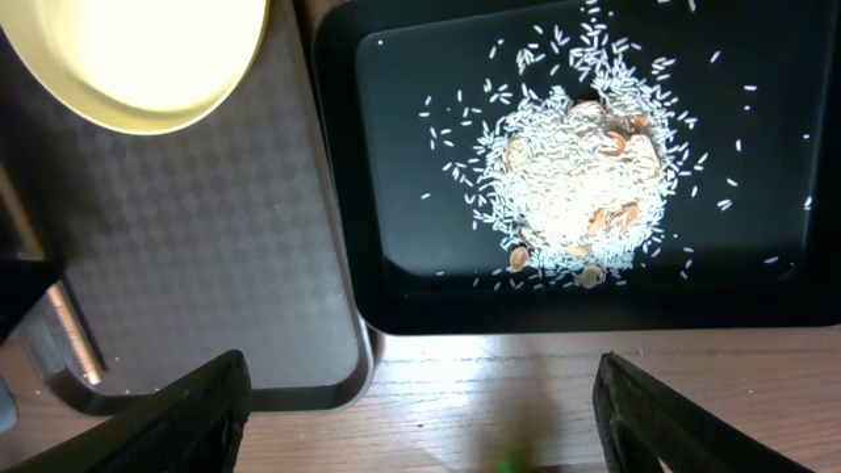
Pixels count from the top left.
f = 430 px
If I wanted my jaws lined up with the yellow plate at x=141, y=61, how far would I slide sideways, in inches? Round it. Return JSON. Positive means right.
Answer:
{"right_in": -7}
Current distance from fingertips to the black tray at x=398, y=50, in inches? Round it. Return JSON.
Answer:
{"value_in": 8}
how much further does the gripper need to advance to be level with the yellow plate at x=141, y=61
Use inches. Round it. Return JSON.
Answer:
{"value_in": 9}
Is moving up or moving down in the wrist cam view what aims the gripper at the yellow plate at x=141, y=61? Return JSON.
Answer:
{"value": "up"}
